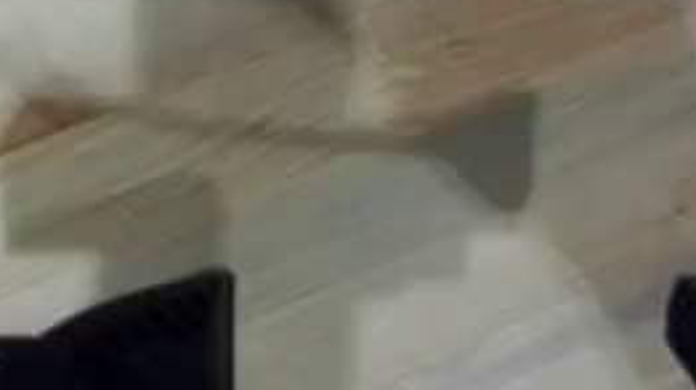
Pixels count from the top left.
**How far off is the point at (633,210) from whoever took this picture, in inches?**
15.7 inches

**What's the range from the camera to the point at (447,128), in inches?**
14.5 inches

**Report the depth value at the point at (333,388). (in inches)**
14.8 inches

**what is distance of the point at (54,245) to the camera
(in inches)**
13.2 inches

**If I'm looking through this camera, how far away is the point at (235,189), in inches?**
13.8 inches

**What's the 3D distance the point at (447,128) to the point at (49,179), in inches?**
5.8 inches

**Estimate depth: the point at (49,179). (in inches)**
13.0 inches

